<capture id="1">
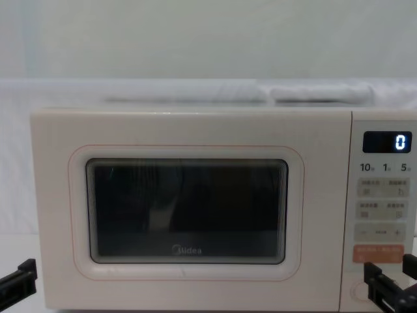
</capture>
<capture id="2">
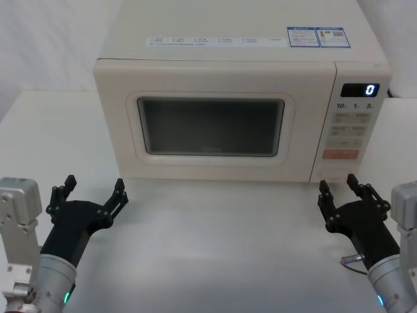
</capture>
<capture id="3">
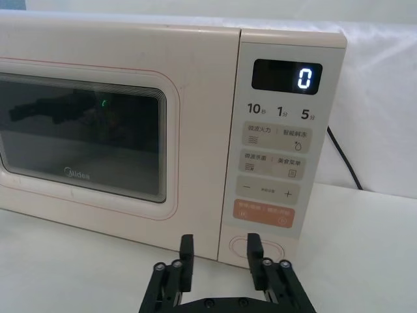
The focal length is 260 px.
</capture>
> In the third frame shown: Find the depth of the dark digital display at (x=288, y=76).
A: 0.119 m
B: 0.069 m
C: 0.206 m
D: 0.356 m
C: 0.206 m
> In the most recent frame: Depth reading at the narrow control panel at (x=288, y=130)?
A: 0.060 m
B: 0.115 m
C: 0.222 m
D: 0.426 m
C: 0.222 m
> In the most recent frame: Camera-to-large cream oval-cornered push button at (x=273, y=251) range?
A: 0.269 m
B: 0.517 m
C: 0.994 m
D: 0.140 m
A: 0.269 m
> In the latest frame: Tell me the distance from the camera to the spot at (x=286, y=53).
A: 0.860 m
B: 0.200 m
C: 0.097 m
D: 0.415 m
B: 0.200 m
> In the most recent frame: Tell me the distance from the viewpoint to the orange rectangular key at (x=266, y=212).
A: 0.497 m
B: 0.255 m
B: 0.255 m
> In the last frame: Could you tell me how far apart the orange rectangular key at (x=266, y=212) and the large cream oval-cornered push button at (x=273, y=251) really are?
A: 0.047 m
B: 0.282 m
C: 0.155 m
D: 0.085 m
A: 0.047 m
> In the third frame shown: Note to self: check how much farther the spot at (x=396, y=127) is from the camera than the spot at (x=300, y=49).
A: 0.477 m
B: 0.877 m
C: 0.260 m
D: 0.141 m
C: 0.260 m
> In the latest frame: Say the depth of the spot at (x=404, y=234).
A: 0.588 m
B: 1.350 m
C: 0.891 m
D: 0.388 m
D: 0.388 m
